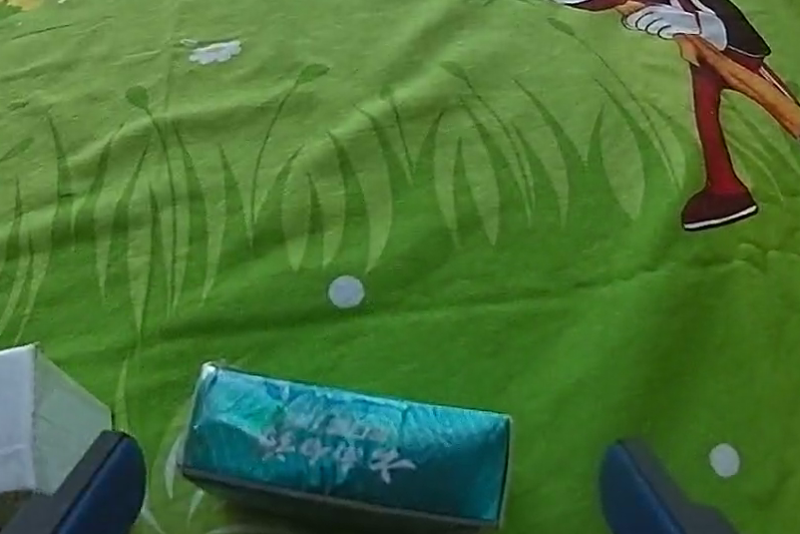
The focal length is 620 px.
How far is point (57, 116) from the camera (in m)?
0.22
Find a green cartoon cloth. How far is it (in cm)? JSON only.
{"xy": [365, 145], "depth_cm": 20.5}
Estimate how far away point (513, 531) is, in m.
0.14
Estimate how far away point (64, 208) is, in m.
0.20
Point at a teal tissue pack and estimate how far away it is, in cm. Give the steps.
Position in the image: (350, 444)
Endpoints: (337, 510), (358, 392)
Span in the image = √((358 - 337)² + (510 - 392)²) = 120 px
Real span ≈ 2.5 cm
Distance = focal length · real span / span in the image = 620 · 2.5 / 120 = 12.9 cm
